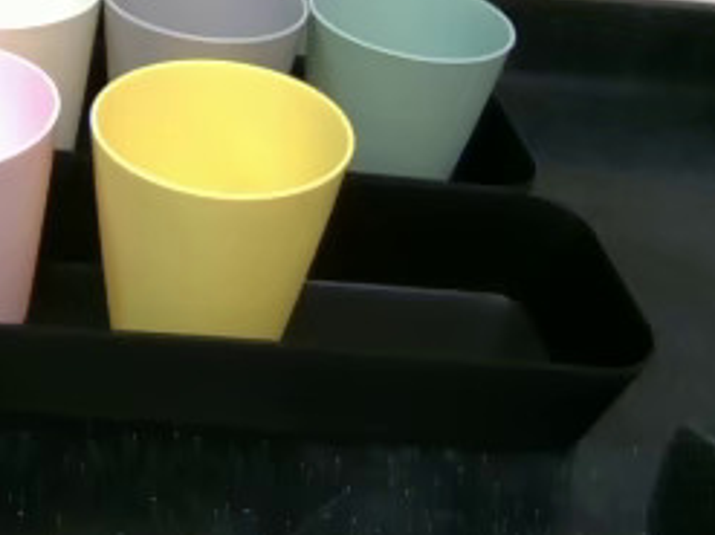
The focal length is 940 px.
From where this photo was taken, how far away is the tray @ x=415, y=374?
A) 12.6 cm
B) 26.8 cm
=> B
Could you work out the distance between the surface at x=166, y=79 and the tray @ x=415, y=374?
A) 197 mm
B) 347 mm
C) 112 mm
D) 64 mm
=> C
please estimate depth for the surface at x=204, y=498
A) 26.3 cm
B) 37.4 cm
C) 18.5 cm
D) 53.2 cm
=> A
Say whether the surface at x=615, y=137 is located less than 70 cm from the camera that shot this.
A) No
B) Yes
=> B
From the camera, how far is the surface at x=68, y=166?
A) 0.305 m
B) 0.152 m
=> A
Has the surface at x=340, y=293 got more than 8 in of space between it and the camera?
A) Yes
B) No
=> A
